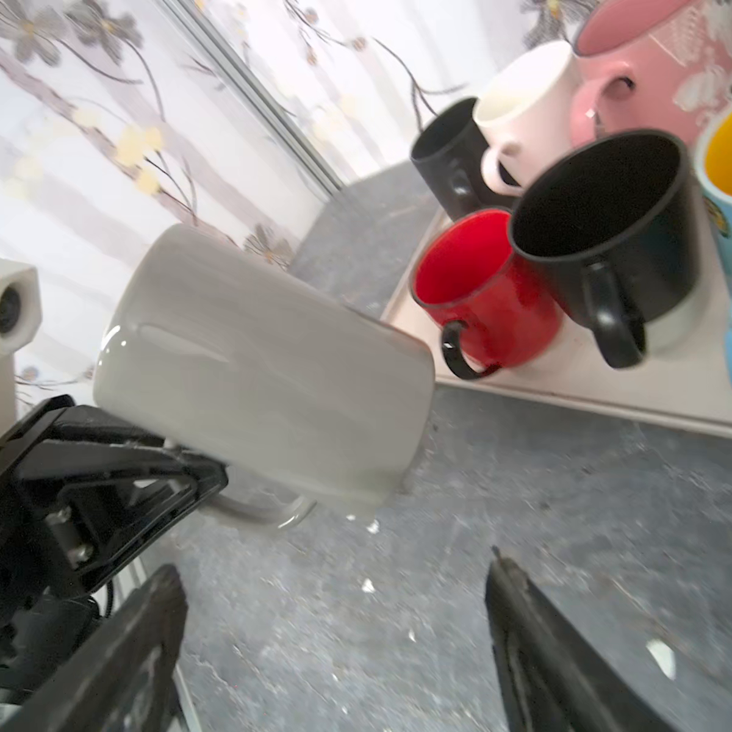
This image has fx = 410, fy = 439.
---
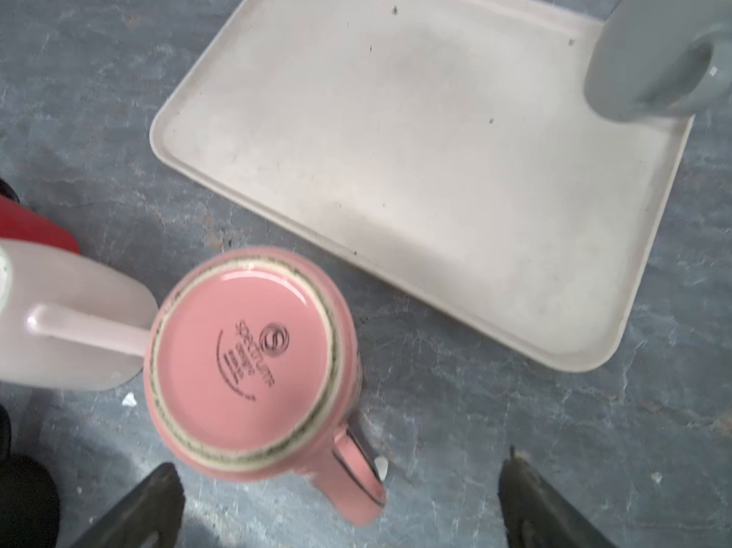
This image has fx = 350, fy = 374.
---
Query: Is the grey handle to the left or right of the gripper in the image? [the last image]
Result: Right.
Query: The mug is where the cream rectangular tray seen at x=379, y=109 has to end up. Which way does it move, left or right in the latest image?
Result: Right.
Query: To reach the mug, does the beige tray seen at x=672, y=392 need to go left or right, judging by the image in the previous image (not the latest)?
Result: Left.
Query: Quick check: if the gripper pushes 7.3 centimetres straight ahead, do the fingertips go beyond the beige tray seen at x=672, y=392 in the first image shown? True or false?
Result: False.
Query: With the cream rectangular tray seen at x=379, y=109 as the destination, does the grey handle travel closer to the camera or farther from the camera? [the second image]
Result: Farther.
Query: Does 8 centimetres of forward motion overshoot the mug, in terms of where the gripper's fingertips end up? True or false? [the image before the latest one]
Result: False.
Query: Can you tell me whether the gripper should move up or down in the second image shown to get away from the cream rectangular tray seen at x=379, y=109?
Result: Down.
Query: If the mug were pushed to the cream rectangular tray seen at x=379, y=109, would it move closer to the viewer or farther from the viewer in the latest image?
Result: Farther.
